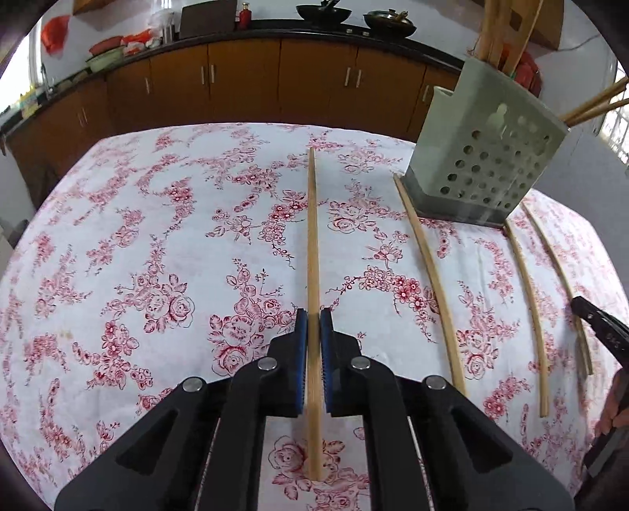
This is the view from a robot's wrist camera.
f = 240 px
Depth of pixel [225, 101] from the viewer? [mm] -> Depth: 1049 mm.
Camera distance of pixel [332, 191]? [mm] -> Somewhere near 198 mm.
What depth would a depth sensor at the camera report for pixel [248, 93]? [mm] -> Close to 1027 mm.
how far is pixel [248, 93] from pixel [283, 287] in real life
[mm] -> Straight line: 1280 mm.
Between pixel [332, 191] and pixel [225, 101], what's the distance? [mm] -> That's roughly 1252 mm.
